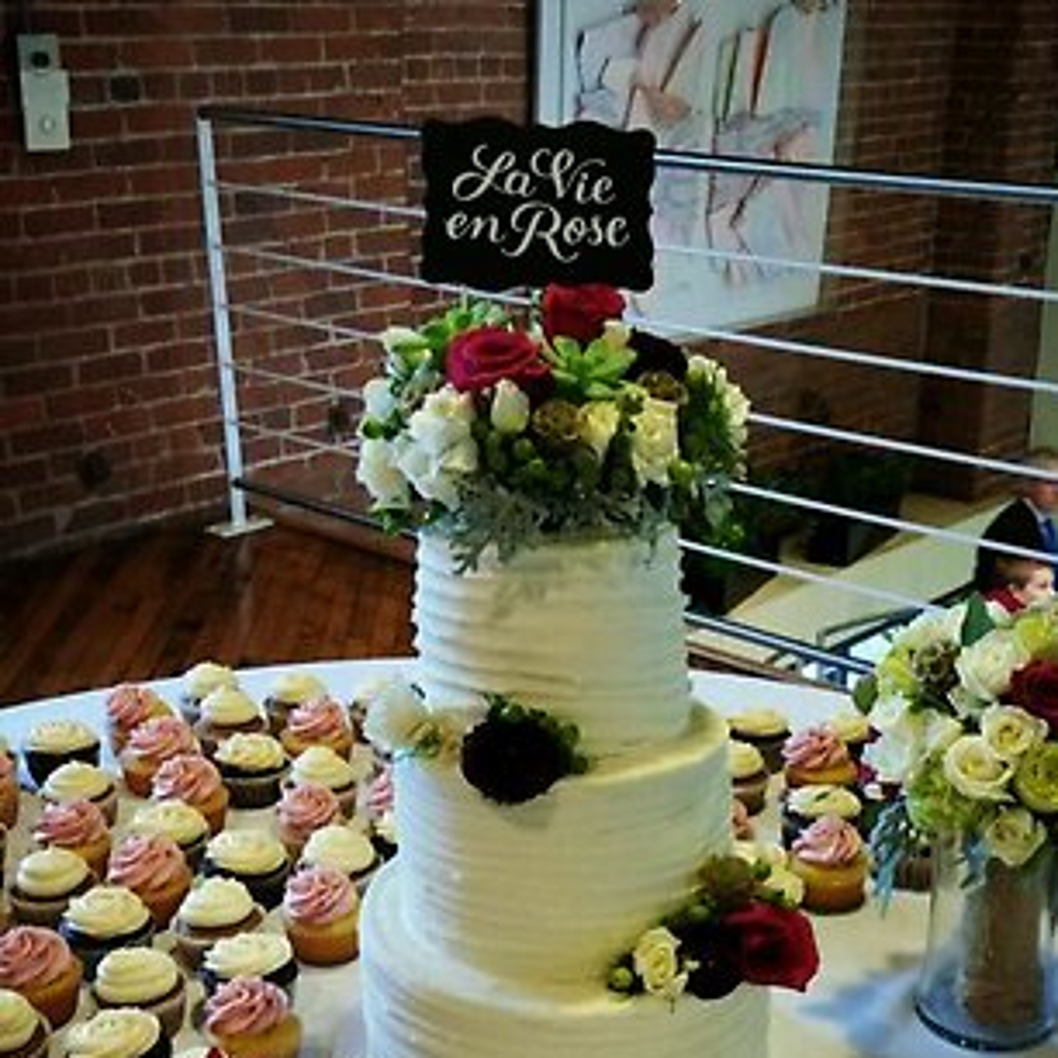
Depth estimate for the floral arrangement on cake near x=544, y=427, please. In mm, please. 1421 millimeters.
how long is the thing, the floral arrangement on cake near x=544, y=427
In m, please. 0.212 meters.
